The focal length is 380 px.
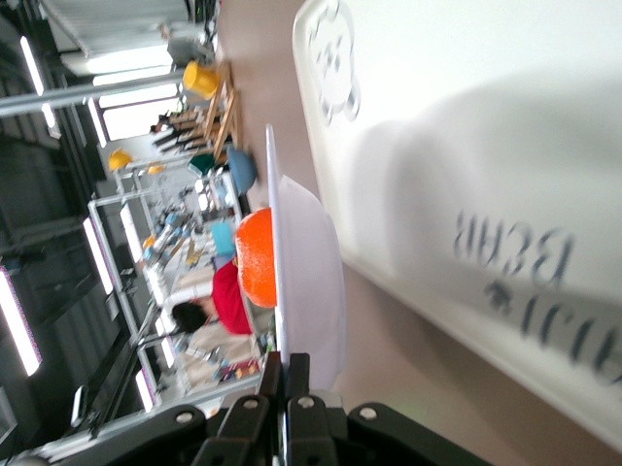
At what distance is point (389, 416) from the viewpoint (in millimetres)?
108

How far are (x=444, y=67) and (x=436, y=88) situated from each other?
0.014 metres

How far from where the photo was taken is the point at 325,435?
3.79 inches

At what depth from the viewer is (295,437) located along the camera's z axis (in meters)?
0.094

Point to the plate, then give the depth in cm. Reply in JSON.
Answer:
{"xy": [308, 276], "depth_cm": 17.7}

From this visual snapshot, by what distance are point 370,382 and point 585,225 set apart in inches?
16.48

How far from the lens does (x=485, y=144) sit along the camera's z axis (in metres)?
0.198

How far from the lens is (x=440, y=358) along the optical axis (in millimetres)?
310

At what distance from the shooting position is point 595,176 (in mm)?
147

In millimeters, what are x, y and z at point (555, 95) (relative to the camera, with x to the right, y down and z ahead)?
(100, -57, 153)

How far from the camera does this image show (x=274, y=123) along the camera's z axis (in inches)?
26.47

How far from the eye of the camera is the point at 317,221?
194mm

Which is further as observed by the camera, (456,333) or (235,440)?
(456,333)

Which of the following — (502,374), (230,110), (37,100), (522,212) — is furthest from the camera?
(37,100)

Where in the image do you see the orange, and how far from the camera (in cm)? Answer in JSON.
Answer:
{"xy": [255, 268], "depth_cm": 21.2}

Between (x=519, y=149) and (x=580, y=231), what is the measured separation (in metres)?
0.047

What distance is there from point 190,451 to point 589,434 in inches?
7.66

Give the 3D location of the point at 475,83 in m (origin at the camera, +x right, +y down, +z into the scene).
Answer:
(0.084, -0.078, 0.193)

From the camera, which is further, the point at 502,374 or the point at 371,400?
the point at 371,400

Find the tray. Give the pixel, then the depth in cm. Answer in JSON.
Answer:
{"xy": [486, 117], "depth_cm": 19.2}
